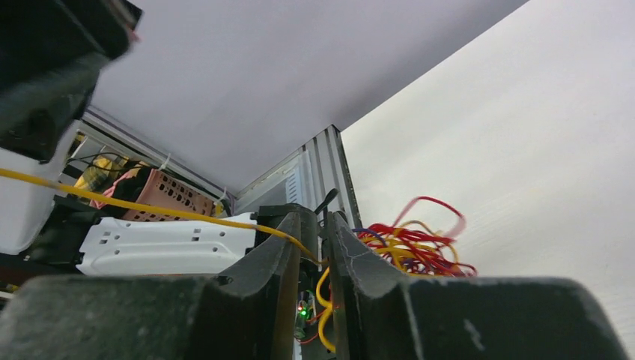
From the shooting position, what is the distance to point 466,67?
0.484 m

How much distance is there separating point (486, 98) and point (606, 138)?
0.147 m

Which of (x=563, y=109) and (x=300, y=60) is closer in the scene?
(x=563, y=109)

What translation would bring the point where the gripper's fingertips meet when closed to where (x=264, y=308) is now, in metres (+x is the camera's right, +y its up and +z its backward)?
(-0.007, -0.005, 0.095)

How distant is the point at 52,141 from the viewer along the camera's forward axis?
0.681ft

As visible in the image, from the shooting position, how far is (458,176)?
0.402 m

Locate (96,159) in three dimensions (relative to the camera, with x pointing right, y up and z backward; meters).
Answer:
(-0.407, 0.041, -0.596)

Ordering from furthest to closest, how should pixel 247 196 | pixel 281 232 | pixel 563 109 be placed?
pixel 247 196 > pixel 563 109 > pixel 281 232

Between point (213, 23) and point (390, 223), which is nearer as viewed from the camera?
point (390, 223)

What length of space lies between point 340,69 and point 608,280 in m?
0.457

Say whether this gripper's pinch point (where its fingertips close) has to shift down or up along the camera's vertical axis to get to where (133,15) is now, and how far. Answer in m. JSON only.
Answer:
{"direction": "up", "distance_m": 0.072}

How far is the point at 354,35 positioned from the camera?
1.731 feet

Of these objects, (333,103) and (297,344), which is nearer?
(297,344)

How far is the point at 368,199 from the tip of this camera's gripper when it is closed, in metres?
0.343

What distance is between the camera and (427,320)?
0.032m

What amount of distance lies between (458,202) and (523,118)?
4.96 inches

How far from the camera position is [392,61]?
1.857ft

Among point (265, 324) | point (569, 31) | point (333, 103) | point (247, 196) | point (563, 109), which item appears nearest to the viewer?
point (265, 324)

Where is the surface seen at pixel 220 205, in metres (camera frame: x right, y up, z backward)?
(-0.221, -0.057, -0.750)

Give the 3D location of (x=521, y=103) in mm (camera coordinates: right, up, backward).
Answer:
(252, 95, -393)

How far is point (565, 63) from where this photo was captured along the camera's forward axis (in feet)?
1.253

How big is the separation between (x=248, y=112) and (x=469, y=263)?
452mm

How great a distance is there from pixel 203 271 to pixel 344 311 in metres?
0.317

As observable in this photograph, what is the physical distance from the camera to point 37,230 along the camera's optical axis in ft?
1.031

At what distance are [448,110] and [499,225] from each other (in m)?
0.193

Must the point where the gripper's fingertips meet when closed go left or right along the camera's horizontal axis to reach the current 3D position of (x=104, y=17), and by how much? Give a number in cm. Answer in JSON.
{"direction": "left", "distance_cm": 6.1}

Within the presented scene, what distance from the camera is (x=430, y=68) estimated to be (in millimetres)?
583
